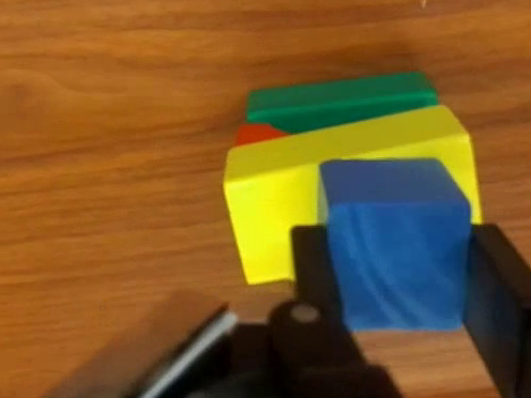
- The blue block at column 401, row 265 — how wide is it in reality?
- 2.8cm
- Please report the distance between the lens and the blue block at column 401, row 265.
- 15.9cm
